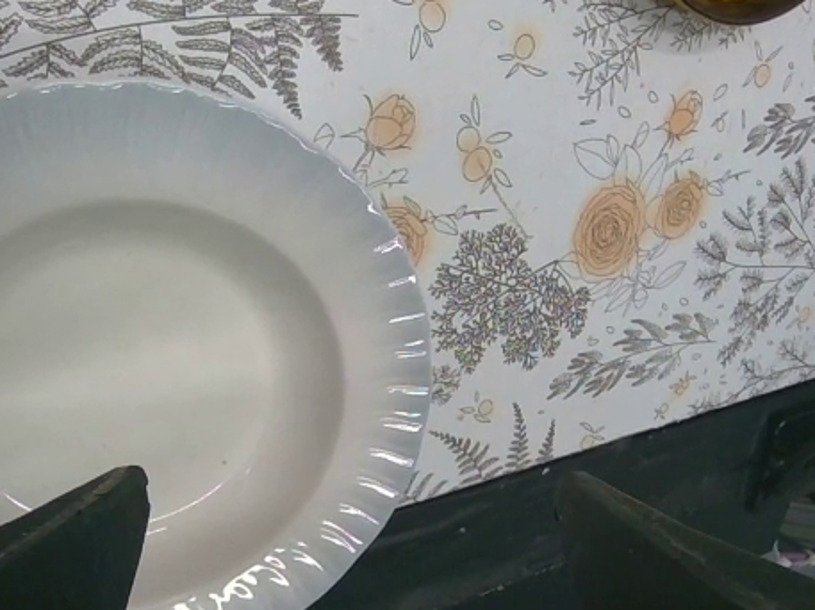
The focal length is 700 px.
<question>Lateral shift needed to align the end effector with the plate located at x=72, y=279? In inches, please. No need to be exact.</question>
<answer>Left by 3in</answer>
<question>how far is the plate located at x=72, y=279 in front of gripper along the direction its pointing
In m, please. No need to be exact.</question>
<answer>Approximately 0.07m</answer>
